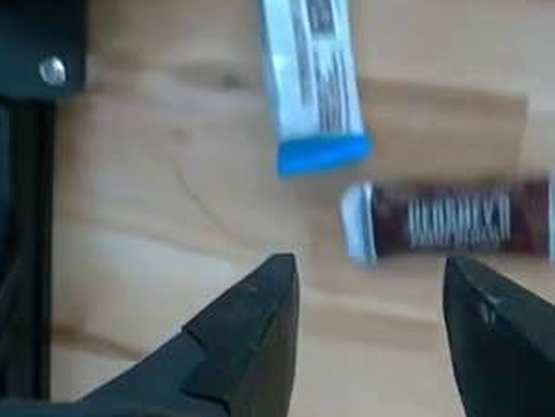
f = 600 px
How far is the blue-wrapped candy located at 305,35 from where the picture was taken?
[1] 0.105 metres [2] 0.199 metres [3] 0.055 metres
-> [2]
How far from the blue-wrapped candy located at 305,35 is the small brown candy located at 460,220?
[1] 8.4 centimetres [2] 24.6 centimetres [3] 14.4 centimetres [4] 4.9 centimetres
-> [1]
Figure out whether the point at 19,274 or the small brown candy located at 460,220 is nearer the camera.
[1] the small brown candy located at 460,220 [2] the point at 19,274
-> [1]
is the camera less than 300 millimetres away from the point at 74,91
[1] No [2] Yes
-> [2]
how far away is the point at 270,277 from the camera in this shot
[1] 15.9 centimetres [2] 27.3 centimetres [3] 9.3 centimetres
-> [3]
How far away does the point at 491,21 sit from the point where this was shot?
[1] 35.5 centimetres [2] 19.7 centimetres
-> [2]
